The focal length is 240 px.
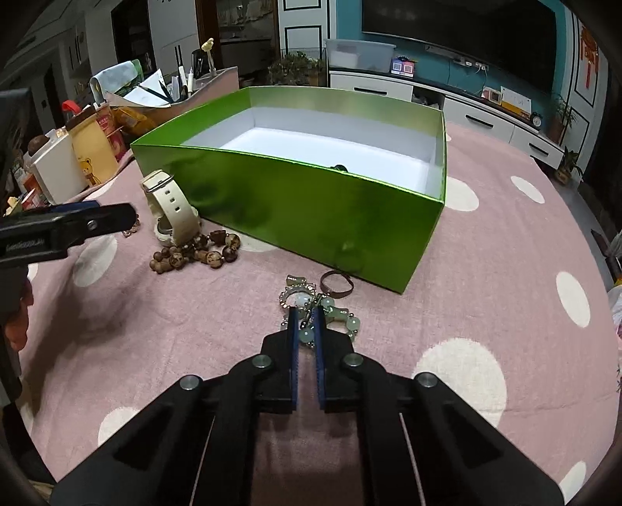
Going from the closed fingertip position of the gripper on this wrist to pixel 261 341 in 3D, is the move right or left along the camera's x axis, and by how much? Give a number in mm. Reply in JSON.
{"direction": "left", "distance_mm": 28}

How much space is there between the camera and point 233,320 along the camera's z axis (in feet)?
0.46

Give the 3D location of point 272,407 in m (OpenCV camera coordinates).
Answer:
(-0.011, 0.050, 0.065)

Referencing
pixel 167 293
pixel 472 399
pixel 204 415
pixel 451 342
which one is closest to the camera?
pixel 204 415

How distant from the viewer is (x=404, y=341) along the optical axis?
0.413ft

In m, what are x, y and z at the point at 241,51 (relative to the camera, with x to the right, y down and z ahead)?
(-0.897, -2.717, 2.293)

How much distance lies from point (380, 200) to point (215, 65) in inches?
114.32

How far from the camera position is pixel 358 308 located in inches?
5.61

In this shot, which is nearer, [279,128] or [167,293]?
[167,293]

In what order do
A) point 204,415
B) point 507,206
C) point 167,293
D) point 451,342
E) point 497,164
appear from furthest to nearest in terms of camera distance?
1. point 497,164
2. point 507,206
3. point 167,293
4. point 451,342
5. point 204,415

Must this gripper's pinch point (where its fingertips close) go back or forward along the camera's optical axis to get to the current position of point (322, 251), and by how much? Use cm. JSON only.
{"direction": "forward", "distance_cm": 2.5}

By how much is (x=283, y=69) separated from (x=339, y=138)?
69.56 inches

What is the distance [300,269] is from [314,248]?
0.02m

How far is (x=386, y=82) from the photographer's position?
1284 mm

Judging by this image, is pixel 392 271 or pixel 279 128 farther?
pixel 279 128

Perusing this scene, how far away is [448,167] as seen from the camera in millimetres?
260

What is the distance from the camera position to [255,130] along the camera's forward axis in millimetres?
334

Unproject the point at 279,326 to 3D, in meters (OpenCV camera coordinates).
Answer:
(-0.017, 0.043, 0.137)

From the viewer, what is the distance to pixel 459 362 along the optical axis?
0.369 ft

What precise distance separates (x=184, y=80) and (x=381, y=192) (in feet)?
1.61

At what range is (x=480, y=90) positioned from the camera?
120.5cm

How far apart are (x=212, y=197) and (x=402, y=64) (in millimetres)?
1827

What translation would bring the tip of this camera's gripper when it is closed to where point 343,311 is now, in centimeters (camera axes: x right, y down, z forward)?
(2.0, -0.2, 0.9)

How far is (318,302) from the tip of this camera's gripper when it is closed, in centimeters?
1.5

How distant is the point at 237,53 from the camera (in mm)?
2235

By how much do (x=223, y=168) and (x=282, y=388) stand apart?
0.13 metres

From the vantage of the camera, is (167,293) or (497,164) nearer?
(167,293)
